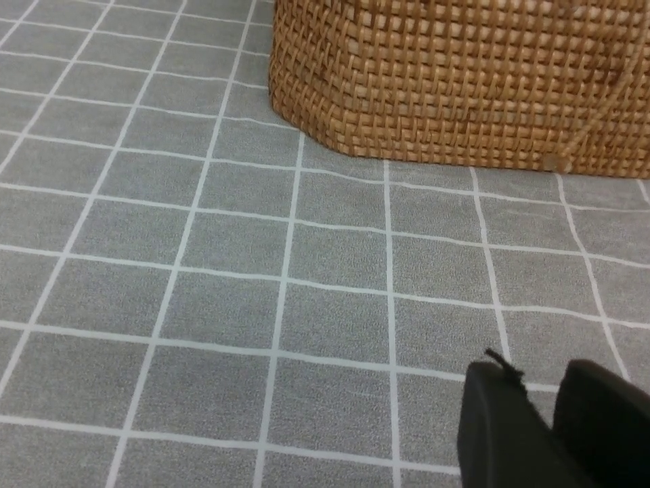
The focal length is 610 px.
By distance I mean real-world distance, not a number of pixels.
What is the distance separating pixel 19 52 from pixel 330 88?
19.7 centimetres

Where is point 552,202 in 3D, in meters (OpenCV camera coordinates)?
(0.120, -0.022, 0.330)

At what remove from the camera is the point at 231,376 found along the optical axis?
232mm

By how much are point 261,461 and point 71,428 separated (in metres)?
0.067

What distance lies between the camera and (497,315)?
272mm

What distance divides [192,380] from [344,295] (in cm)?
7.6

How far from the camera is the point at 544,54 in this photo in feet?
0.971

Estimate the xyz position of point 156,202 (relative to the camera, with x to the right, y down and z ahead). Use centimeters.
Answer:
(-8.1, -2.0, 29.1)

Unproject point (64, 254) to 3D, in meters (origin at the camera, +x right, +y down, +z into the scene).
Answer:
(-0.114, 0.005, 0.263)

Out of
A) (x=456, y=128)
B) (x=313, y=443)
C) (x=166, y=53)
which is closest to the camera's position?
(x=313, y=443)

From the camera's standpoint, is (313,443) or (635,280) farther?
(635,280)

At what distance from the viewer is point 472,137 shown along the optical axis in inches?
12.87

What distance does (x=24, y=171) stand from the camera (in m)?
0.294

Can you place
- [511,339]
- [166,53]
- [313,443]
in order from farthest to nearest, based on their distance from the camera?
[166,53], [511,339], [313,443]

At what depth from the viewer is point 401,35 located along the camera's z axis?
0.288m

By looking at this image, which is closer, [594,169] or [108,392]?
[108,392]

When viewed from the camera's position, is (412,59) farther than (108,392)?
Yes

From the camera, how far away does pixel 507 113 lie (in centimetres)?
31.7

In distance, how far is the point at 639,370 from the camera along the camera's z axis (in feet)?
0.856

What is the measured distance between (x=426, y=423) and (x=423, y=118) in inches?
6.24

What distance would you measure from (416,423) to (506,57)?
177 millimetres

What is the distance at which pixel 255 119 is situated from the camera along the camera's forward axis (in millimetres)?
348

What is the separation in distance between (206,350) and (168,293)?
3.3 cm
